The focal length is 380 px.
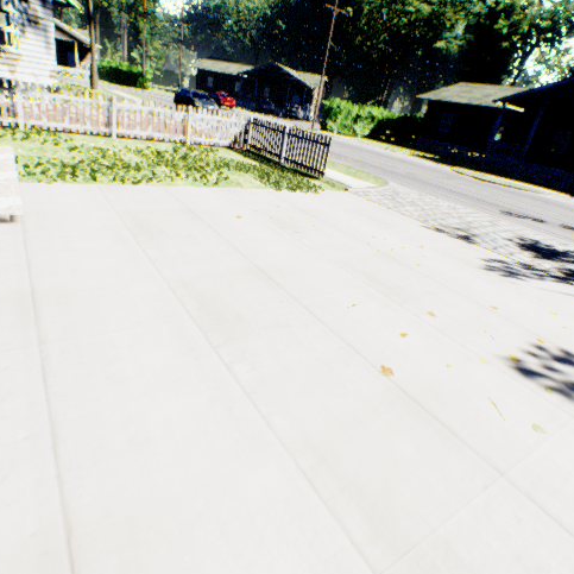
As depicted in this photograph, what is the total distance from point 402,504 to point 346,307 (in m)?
2.39

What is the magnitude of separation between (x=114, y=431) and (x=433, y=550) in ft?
6.49

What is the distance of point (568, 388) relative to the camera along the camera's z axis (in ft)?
12.4

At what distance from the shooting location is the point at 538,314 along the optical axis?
17.3 ft

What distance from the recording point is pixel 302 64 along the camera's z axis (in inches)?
2716

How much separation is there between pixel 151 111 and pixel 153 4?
86781mm

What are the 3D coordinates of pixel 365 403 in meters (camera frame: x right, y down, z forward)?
(0.63, 0.92, 3.08)

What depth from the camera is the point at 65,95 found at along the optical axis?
36.2 ft

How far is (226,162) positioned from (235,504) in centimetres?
1082

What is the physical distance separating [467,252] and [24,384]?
727 centimetres

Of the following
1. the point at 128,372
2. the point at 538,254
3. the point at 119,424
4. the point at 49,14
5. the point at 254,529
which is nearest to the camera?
the point at 254,529

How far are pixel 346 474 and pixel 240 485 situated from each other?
2.21 ft

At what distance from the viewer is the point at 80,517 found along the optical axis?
77.8 inches

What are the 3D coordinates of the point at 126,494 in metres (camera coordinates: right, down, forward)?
(-0.87, 1.12, 2.12)

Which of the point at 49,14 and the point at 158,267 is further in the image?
the point at 49,14

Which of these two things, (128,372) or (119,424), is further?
(128,372)

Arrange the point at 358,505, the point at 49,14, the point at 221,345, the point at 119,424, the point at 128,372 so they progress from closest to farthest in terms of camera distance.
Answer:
the point at 358,505, the point at 119,424, the point at 128,372, the point at 221,345, the point at 49,14

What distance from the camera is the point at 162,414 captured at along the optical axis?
264 cm

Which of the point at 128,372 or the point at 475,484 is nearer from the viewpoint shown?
the point at 475,484

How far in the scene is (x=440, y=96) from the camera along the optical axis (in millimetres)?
34391

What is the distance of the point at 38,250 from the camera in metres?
4.44

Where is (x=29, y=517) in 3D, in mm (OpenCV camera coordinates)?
(-1274, 1133, 1936)

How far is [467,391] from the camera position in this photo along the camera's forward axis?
3455 millimetres
